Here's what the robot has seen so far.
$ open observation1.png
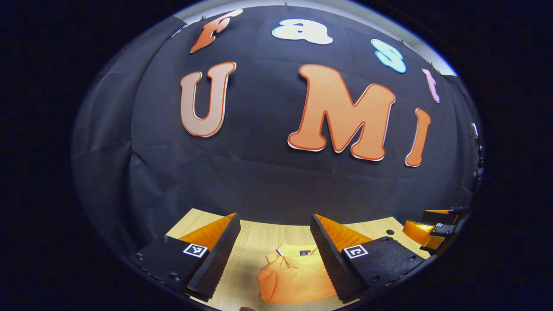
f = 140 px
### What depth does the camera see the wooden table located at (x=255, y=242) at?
around 42 centimeters

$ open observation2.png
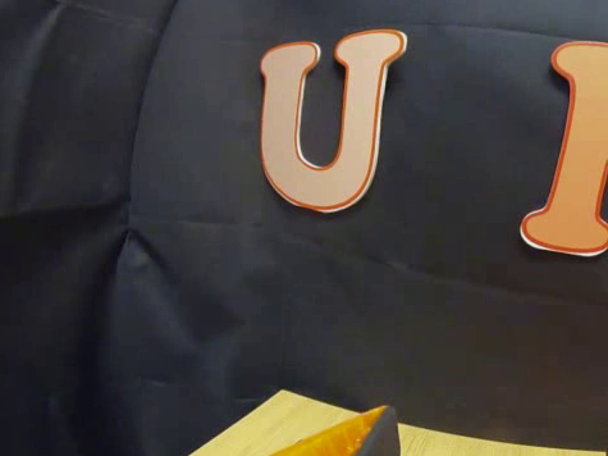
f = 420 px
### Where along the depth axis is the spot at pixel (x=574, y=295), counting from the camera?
around 44 centimeters

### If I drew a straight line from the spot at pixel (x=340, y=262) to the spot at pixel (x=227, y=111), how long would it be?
around 37 centimeters

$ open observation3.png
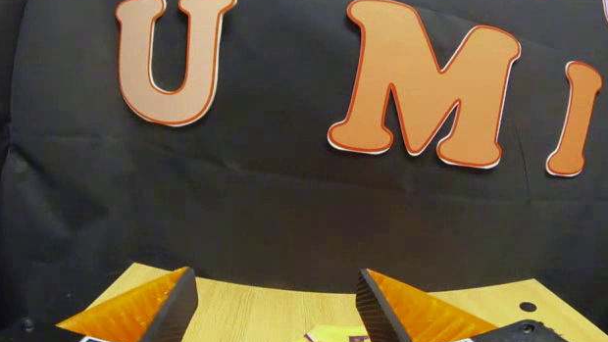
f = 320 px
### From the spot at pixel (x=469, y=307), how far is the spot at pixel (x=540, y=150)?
around 44 centimeters

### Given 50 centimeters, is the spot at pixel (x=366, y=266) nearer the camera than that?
no

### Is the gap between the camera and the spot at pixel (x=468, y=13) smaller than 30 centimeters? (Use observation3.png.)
no

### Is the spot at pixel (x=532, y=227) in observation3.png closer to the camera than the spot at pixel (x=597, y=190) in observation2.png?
no

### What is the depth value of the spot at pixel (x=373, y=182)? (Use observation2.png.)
around 58 centimeters

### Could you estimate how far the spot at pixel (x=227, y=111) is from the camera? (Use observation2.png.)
around 72 centimeters

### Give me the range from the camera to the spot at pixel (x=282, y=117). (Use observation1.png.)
around 39 centimeters

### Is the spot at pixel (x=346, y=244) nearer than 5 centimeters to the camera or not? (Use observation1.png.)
no

